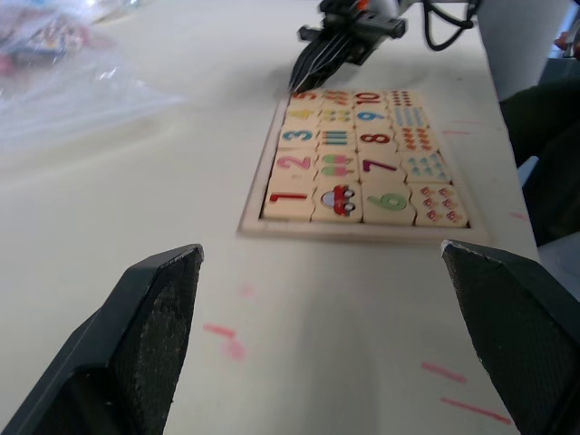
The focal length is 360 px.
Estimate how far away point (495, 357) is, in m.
0.08
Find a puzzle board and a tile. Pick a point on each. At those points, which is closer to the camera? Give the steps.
Puzzle board: pixel (355, 167), depth ≈ 23.3 cm
Tile: pixel (387, 206), depth ≈ 20.2 cm
Compare the depths: 20.2 < 23.3
Closer to the camera: tile
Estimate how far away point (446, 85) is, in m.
0.34
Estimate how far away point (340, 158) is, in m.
0.24
